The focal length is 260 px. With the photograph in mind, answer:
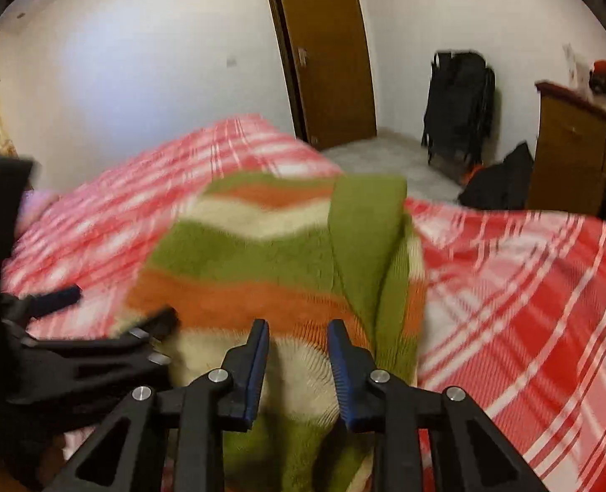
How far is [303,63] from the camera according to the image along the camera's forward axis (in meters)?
1.796

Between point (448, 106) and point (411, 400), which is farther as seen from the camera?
point (448, 106)

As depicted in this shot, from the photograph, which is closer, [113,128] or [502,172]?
[502,172]

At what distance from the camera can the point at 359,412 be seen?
62mm

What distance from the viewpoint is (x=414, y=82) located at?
1709mm

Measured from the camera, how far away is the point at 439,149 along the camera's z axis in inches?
61.98

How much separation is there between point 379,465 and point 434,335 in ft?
0.407

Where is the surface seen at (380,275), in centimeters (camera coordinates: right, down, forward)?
(4.7, 1.8, 15.2)

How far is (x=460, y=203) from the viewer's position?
1.238m

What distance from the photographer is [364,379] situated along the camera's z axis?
7.5 centimetres

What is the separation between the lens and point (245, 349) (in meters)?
0.090

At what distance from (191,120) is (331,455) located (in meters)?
2.291

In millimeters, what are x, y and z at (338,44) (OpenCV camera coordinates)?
(330, -1832, 1789)

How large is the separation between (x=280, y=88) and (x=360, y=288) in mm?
2330

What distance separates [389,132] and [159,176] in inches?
93.93

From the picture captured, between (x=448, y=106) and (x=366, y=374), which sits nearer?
(x=366, y=374)

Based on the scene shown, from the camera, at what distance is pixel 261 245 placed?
188 mm
